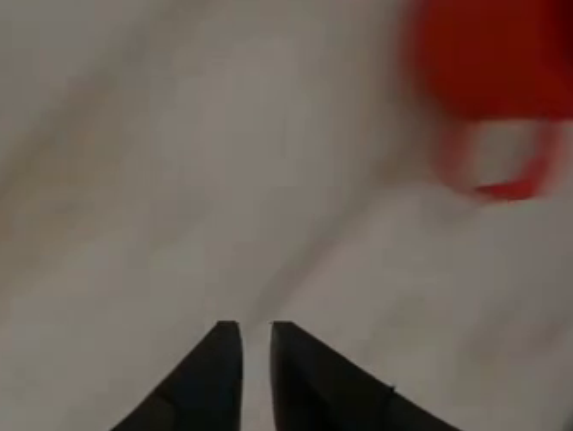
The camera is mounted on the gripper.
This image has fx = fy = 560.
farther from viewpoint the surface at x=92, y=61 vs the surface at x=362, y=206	the surface at x=362, y=206
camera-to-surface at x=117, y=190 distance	0.24 metres
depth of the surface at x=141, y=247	0.25 metres
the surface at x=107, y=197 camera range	0.24 metres
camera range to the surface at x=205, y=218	0.26 metres
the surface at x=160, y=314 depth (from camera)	0.26 metres
